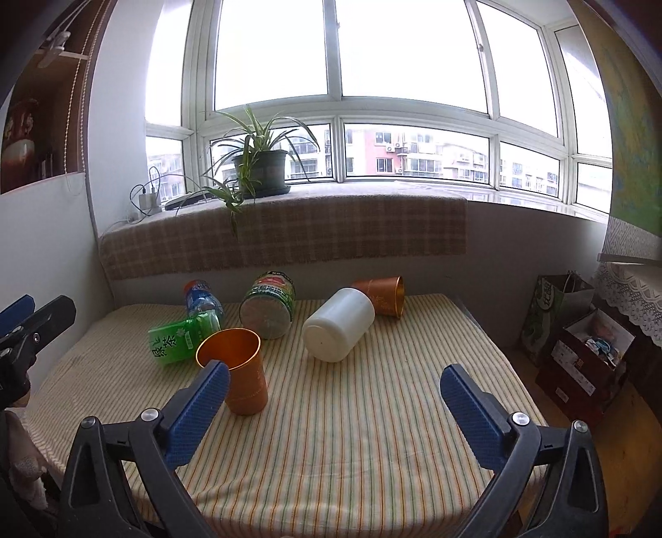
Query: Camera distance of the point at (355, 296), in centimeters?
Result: 37.3 cm
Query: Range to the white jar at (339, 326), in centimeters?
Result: 32.2 cm
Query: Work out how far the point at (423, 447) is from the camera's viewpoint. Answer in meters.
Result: 0.214 m
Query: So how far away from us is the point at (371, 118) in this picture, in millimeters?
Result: 1050 mm
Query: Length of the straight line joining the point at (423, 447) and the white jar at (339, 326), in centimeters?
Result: 17.9 cm
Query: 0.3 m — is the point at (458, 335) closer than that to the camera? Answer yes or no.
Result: No
